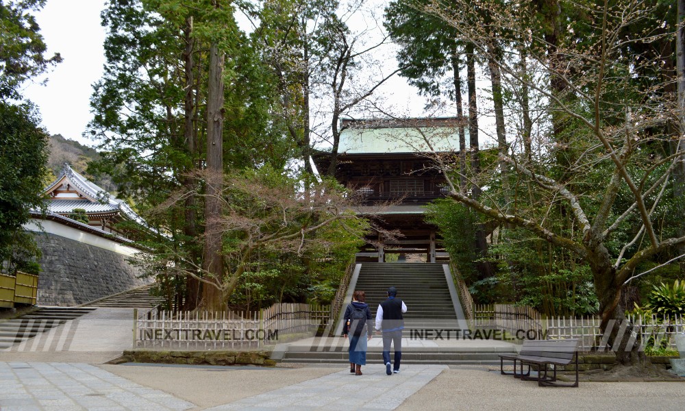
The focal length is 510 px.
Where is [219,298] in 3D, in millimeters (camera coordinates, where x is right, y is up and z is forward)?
(-2775, -2095, 11484)

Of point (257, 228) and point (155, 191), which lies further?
point (155, 191)

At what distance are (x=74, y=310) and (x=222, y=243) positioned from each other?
8.51 metres

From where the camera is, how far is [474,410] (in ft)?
16.8

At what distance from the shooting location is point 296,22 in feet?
56.4

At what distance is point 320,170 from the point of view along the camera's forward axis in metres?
25.2

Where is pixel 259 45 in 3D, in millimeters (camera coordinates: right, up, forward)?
(-2506, 4816, 15320)

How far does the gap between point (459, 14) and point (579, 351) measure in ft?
21.0

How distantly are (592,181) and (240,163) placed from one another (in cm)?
1005

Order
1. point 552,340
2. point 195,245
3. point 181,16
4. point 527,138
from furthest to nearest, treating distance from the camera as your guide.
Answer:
1. point 195,245
2. point 181,16
3. point 527,138
4. point 552,340

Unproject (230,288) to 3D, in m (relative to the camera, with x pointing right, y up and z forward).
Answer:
(-2.49, -1.83, 11.30)

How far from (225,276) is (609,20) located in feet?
38.9

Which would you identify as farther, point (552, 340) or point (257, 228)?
point (257, 228)

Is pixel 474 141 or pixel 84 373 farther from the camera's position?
pixel 474 141

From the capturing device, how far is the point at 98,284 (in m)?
23.0

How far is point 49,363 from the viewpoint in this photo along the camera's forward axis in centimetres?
936

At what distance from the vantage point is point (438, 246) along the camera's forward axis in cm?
2703

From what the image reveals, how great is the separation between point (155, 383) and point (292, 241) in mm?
4950

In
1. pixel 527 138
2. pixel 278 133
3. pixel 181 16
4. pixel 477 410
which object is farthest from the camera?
pixel 278 133

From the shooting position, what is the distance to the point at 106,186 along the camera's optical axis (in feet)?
187

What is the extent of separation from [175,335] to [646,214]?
28.5 feet

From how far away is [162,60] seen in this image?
16641 millimetres

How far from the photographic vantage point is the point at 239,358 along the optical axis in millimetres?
9836
